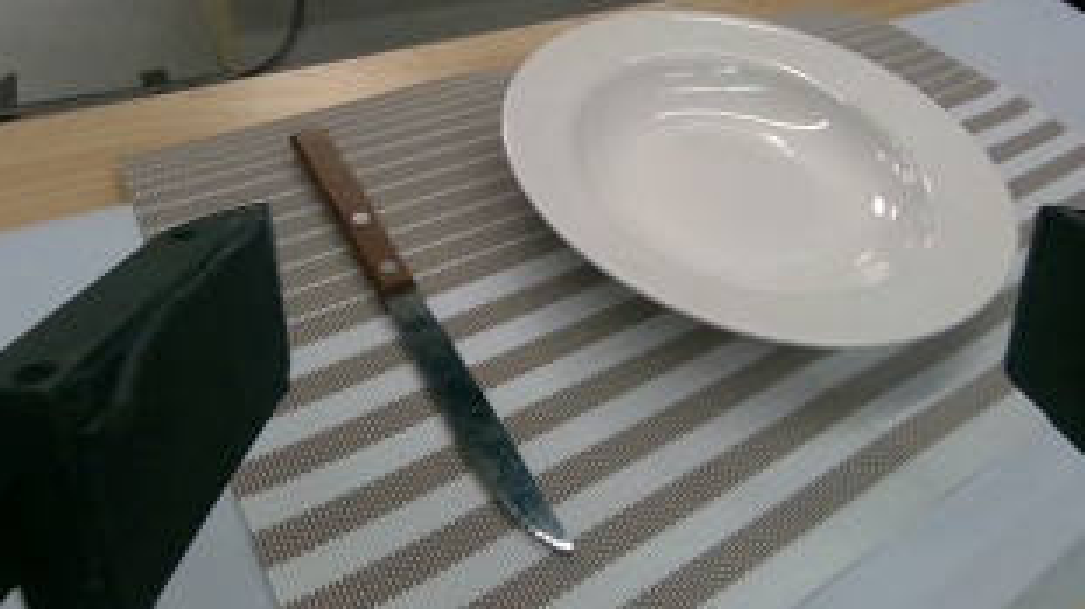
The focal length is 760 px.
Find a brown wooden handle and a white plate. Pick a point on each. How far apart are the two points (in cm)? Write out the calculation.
Brown wooden handle: pixel (327, 169), depth ≈ 31.0 cm
White plate: pixel (750, 173), depth ≈ 34.7 cm
Offset across the image ≈ 18.2 cm
Depth offset = 34.7 - 31.0 = 3.7 cm
Distance = sqrt(offset across the image^2 + depth offset^2) = sqrt(18.2^2 + 3.7^2) = 18.6 cm
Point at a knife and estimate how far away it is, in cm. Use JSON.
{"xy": [481, 435], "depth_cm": 23.8}
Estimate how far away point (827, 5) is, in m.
0.56
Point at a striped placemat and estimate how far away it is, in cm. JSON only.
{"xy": [740, 456], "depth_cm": 24.8}
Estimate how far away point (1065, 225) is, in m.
0.09
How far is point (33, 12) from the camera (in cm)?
164.8
